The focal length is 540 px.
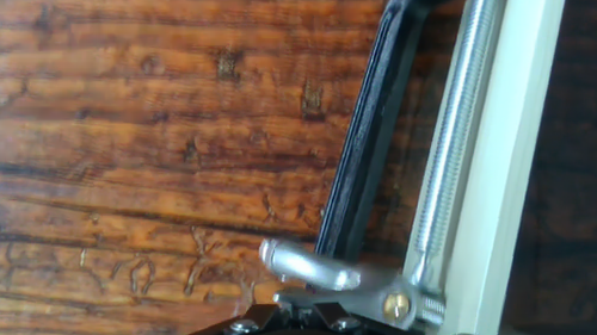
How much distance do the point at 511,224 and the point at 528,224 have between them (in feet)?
0.629

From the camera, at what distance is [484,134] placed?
0.317 metres

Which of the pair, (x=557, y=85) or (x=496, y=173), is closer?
(x=496, y=173)

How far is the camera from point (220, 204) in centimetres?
43.3

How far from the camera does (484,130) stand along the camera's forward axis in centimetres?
31.9

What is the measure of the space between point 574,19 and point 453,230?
255 millimetres

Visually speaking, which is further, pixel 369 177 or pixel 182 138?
pixel 182 138

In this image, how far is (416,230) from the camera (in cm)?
42.2

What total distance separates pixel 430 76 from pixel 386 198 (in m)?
0.108

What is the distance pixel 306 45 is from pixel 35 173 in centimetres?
23.9

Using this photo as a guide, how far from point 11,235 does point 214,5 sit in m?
0.243

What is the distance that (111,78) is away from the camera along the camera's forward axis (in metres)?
0.440

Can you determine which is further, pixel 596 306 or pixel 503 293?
pixel 596 306

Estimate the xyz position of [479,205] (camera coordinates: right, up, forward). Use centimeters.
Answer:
(9.9, -2.1, 29.5)

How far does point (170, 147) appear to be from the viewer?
43.6cm

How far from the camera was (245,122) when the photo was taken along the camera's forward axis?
17.29 inches

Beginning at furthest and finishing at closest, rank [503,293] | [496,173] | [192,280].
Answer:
[192,280] → [496,173] → [503,293]

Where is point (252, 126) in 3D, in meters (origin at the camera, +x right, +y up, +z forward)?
(-0.037, 0.033, 0.439)

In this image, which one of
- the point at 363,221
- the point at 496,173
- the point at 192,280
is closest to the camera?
the point at 496,173

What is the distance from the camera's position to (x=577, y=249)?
43.5cm

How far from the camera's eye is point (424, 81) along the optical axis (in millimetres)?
446

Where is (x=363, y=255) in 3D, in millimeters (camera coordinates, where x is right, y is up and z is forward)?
(52, -71, 431)

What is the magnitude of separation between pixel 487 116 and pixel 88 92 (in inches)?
12.09
